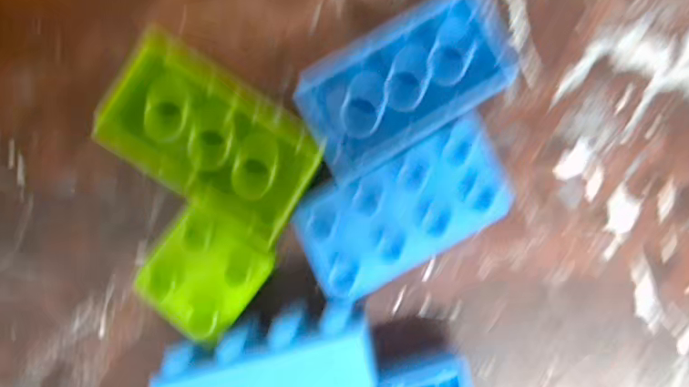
In three-dimensional space, how far apart are the green brick at (180, 118) and the blue brick at (436, 62), in centimeters? Roughly is fine. Say it as you would aloud.
Answer: eight centimetres
Please check if the green brick at (180, 118)'s width goes beyond 7.9 centimetres. Return a boolean.
Answer: false
Judging by the image, how wide do you think the blue brick at (436, 62) is, in centimeters? Roughly is fine. Say it as you would aloud.
Answer: three centimetres
